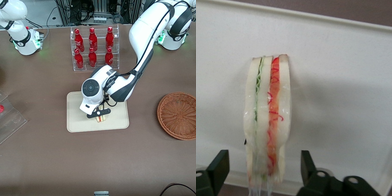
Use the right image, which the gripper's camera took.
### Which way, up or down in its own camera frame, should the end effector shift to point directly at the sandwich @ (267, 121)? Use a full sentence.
To line up on the sandwich @ (267, 121), the camera view shows the gripper should go up.

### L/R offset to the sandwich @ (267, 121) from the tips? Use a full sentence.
To be in line with the sandwich @ (267, 121), the fingertips should slide 0.2 cm right.

